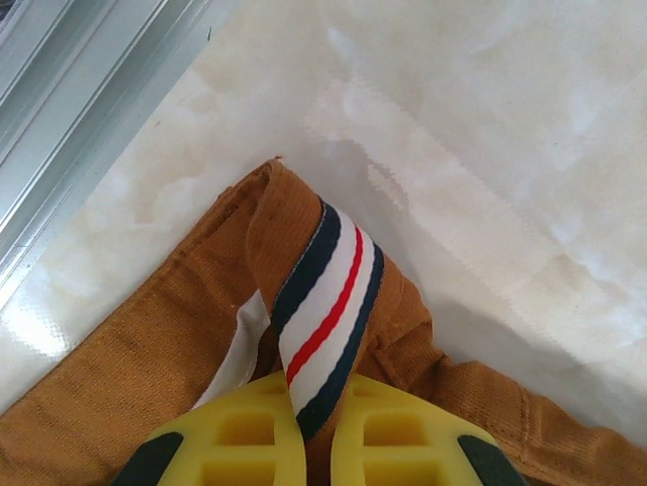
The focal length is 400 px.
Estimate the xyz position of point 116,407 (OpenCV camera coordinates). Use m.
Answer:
(-0.052, 0.042, 0.103)

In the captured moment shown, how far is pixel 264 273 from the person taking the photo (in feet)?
0.25

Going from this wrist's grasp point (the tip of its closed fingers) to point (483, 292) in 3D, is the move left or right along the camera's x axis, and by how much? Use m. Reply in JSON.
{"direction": "right", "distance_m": 0.042}

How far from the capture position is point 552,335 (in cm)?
10.5

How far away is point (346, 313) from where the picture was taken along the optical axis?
0.07 m

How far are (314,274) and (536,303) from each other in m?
0.07

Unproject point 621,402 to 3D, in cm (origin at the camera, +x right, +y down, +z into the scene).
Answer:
(8.4, 4.3, 10.8)

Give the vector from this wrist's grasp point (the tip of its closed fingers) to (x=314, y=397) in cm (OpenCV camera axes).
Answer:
(-0.1, -0.7, -2.3)

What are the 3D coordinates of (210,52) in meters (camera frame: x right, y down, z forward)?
(-0.025, -0.045, 0.092)

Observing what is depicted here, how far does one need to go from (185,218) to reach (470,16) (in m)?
0.08

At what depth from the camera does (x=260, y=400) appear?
0.07 m

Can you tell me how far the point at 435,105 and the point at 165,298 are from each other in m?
0.08

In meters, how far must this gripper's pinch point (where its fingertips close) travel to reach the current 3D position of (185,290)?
0.04

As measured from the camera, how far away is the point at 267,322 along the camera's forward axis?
0.10 meters

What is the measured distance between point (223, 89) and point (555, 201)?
0.09m

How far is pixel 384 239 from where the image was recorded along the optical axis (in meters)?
0.10

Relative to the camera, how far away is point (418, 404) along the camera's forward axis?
7.4 centimetres

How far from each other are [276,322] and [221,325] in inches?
1.23

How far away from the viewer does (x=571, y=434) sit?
97 mm

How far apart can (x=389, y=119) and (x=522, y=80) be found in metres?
0.03

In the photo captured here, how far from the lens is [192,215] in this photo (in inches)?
3.86
